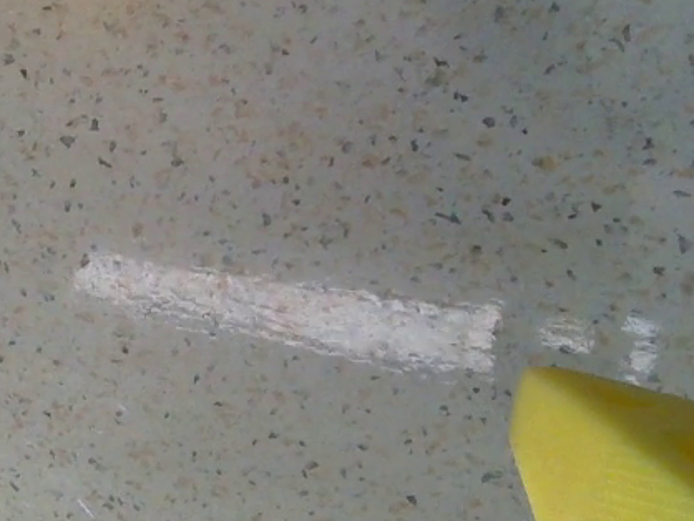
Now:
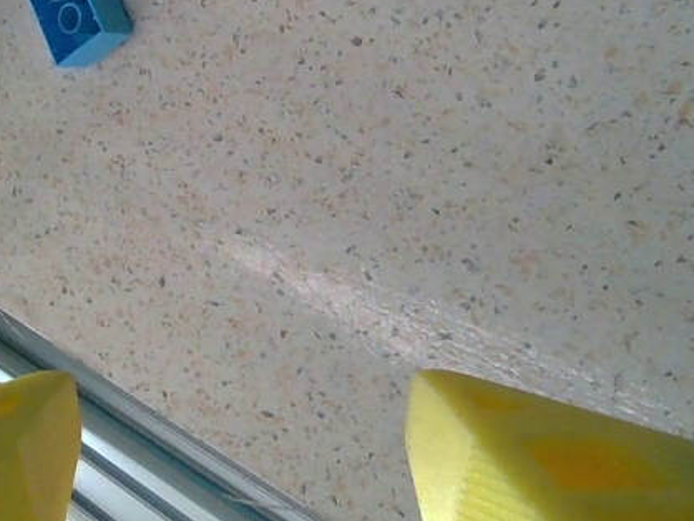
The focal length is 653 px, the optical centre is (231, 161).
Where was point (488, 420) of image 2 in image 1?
on the gripper
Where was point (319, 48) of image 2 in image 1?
out of view
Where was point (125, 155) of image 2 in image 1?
out of view
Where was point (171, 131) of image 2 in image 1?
out of view
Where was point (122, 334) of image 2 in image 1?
out of view
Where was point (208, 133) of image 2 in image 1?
out of view
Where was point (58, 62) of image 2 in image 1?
out of view
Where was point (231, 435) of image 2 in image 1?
out of view
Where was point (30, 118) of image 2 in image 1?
out of view
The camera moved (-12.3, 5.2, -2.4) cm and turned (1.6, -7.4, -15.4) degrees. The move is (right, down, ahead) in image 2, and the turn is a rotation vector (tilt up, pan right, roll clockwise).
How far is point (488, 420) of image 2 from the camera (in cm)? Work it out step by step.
In image 1: it moves with the camera, so can't triangulate
Estimated depth ≈ 7.3 cm
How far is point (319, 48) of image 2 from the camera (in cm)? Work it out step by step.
In image 1: out of view, so can't triangulate
Estimated depth ≈ 24.5 cm
